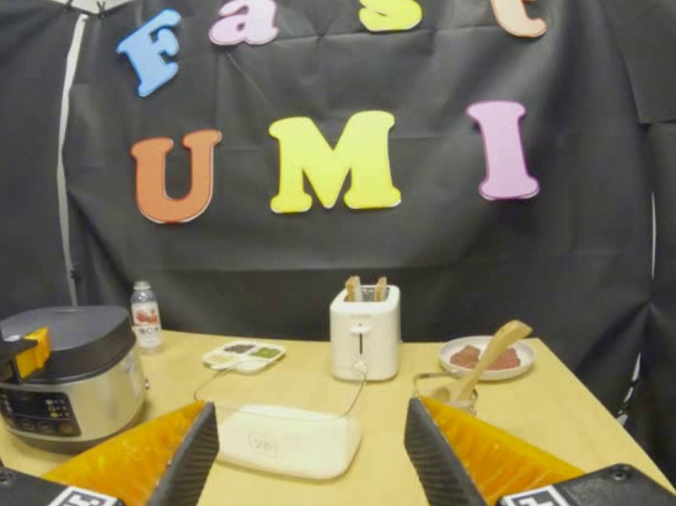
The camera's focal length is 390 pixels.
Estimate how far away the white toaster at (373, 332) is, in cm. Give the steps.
Real size ≈ 13.1 cm
Edge pixels: (331, 334), (400, 332)
Size in pixels = sqrt((400 - 331)^2 + (334 - 332)^2) = 69 px
Distance = focal length * real size / size in pixels = 390 * 13.1 / 69 = 74.0 cm
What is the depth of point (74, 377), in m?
0.431
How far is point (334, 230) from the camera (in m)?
1.081
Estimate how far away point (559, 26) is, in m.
0.867
